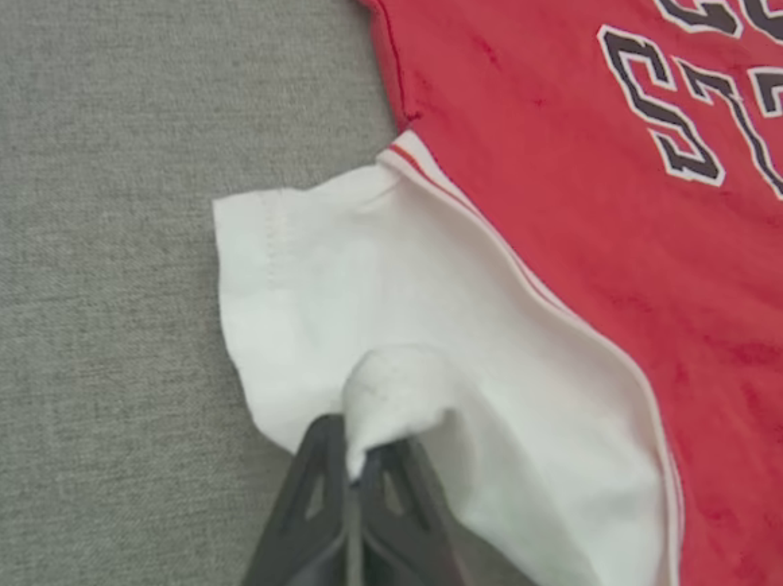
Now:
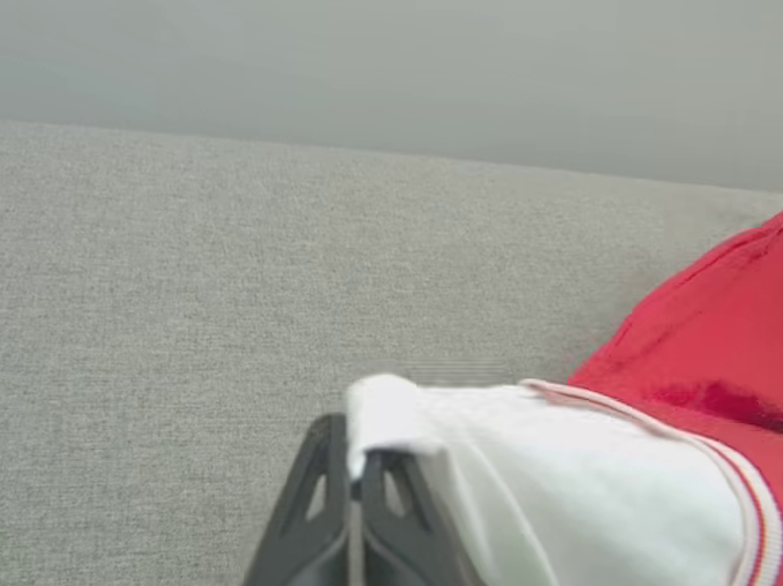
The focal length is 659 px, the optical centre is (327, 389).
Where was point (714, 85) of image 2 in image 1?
out of view
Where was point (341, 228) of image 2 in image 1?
out of view
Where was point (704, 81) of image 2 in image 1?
out of view
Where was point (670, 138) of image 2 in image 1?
out of view
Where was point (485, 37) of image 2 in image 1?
out of view
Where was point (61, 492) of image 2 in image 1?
out of view
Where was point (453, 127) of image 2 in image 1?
out of view
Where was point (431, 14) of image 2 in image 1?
out of view
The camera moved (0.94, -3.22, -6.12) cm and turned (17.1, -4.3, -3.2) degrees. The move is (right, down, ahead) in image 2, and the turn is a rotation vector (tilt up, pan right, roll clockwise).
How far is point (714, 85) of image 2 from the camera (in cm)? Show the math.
In image 1: out of view, so can't triangulate
Estimated depth ≈ 60.8 cm
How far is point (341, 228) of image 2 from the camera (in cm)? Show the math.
In image 1: out of view, so can't triangulate
Estimated depth ≈ 35.2 cm
